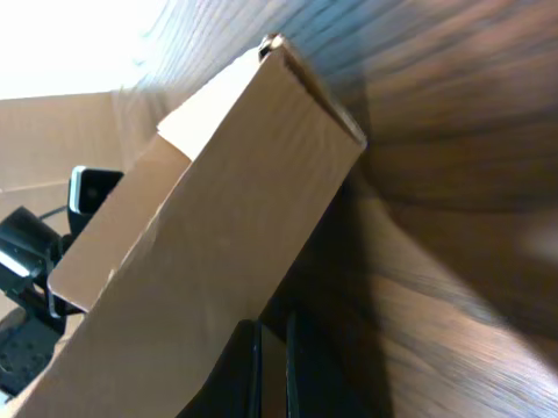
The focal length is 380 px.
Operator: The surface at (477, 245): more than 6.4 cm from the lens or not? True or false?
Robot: true
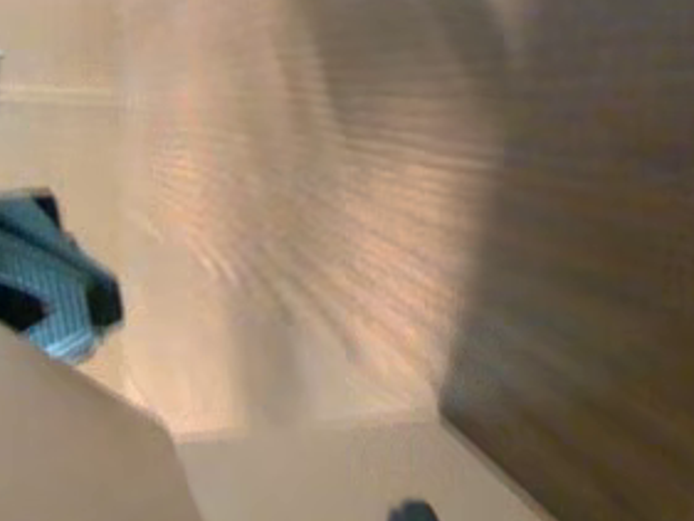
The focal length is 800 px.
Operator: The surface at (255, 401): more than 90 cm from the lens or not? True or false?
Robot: false
